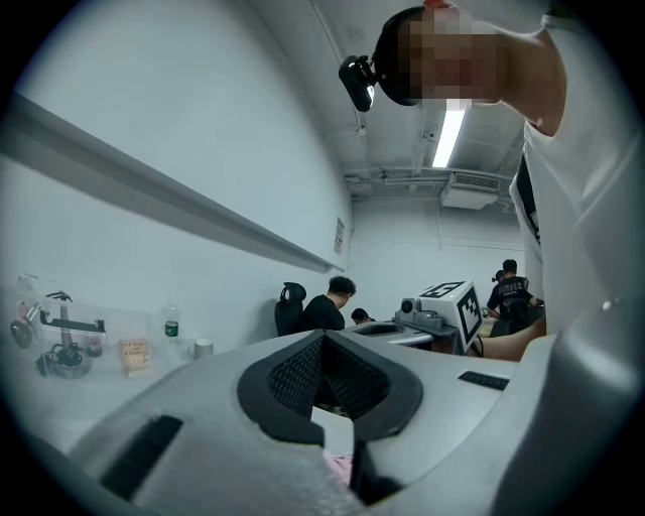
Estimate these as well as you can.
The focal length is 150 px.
Seen from the camera, the point at (330, 125) lies at a depth of 1.60 m.
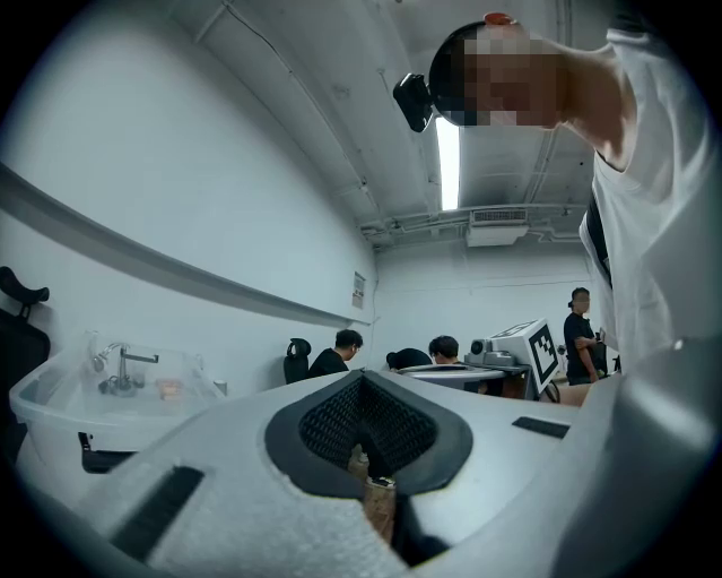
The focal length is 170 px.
Seen from the camera, the point at (339, 295) lies at a depth of 2.19 m.
